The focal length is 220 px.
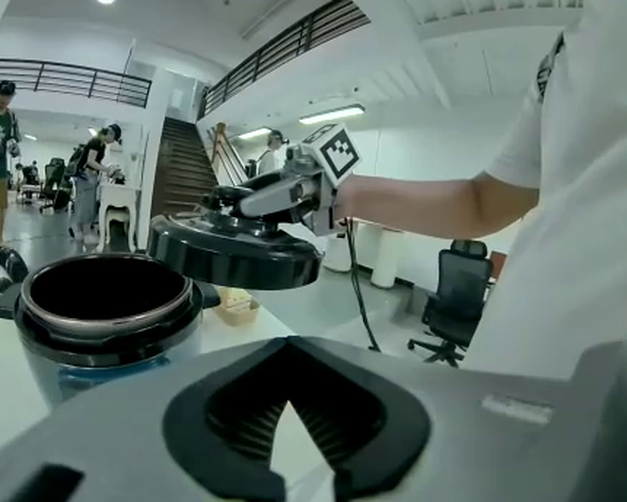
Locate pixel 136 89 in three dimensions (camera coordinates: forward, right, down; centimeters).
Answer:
(365.2, -438.8, -411.7)

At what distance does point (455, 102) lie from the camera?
7.527ft

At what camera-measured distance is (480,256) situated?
1745mm

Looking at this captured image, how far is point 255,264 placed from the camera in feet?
0.679

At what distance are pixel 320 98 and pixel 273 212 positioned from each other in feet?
12.068

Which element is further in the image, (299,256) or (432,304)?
(432,304)

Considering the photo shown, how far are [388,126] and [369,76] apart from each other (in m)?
0.849

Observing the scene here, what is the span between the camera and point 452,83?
6.679ft

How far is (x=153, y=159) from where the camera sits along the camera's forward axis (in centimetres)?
185.5

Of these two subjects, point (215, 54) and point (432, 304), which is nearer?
point (432, 304)

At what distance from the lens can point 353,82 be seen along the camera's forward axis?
97.88 inches

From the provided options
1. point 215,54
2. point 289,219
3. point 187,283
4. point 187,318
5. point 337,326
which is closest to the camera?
point 187,318

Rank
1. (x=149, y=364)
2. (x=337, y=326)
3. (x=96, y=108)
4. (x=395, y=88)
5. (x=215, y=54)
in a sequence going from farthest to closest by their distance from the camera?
(x=215, y=54) > (x=96, y=108) > (x=395, y=88) > (x=337, y=326) > (x=149, y=364)

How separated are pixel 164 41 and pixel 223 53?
5.692 feet

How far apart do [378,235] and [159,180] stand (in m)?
2.819

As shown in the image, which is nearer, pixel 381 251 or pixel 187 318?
pixel 187 318

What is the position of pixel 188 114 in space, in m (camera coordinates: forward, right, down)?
(4.924, -3.434, -3.875)

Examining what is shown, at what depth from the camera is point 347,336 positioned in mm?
1827

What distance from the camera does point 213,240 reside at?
0.205 metres

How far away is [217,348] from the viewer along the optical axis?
0.475m

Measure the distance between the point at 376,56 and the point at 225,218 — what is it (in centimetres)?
270.4

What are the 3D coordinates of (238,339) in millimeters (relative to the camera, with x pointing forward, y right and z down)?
(532, -188, 232)

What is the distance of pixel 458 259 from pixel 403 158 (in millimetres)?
1711
